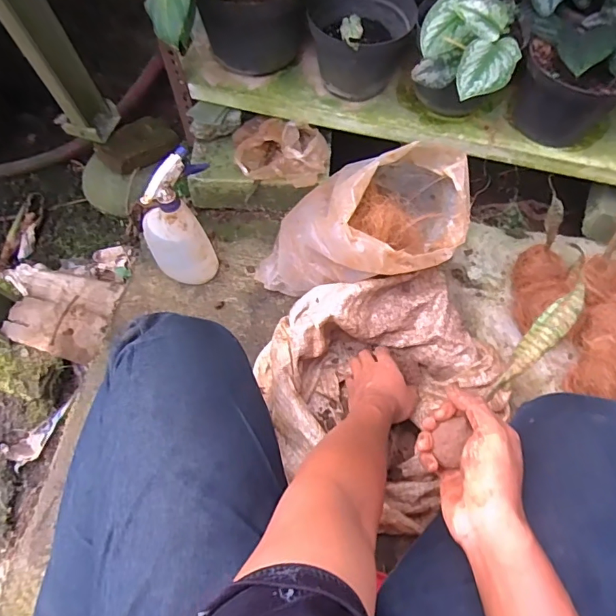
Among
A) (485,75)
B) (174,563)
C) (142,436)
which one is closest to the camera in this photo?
(174,563)

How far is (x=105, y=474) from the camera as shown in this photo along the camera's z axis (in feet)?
1.431

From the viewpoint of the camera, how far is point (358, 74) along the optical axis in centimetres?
77.1

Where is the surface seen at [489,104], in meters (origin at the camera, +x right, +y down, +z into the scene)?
(0.314, -0.352, 0.796)

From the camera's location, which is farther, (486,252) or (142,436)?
(486,252)

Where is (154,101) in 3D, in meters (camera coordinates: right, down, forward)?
(-0.385, -0.516, 1.150)

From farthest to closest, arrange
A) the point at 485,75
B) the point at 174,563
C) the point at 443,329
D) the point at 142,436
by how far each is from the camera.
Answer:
the point at 443,329
the point at 485,75
the point at 142,436
the point at 174,563

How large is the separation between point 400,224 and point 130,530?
1.499ft

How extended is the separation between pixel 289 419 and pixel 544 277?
1.546ft

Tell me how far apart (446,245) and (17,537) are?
786 mm

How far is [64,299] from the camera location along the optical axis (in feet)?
2.706

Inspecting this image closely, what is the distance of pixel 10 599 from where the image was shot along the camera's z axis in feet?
2.148

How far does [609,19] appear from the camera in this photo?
28.38 inches

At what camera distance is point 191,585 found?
359 mm

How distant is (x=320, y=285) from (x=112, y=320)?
15.95 inches

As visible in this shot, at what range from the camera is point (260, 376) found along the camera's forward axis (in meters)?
0.724

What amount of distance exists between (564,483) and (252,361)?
1.596 ft

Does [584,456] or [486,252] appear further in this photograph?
[486,252]

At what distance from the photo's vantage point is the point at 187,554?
0.367m

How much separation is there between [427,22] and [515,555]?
2.105 feet

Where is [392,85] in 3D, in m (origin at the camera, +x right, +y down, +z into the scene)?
(0.150, -0.396, 0.821)

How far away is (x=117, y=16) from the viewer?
3.761 ft

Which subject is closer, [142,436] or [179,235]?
[142,436]
